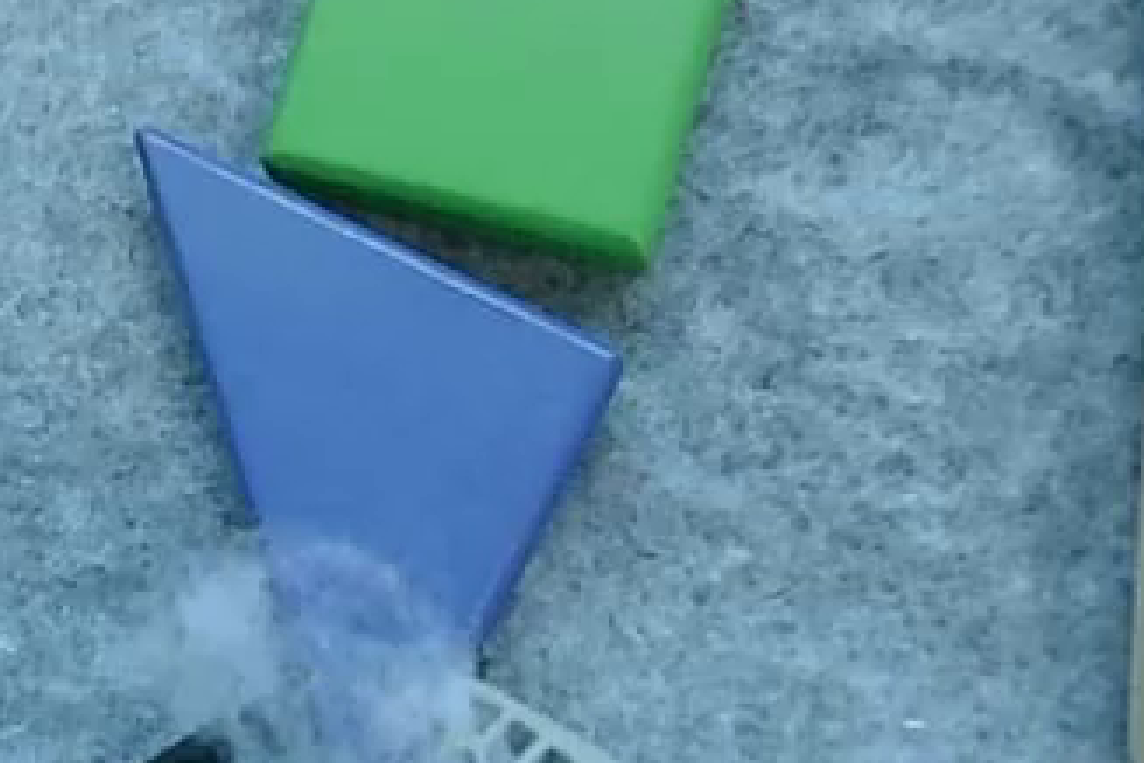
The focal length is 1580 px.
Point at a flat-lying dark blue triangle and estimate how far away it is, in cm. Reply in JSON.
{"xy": [411, 414], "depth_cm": 13.0}
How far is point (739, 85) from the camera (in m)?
0.14
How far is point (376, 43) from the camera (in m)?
0.13
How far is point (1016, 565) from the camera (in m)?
0.13
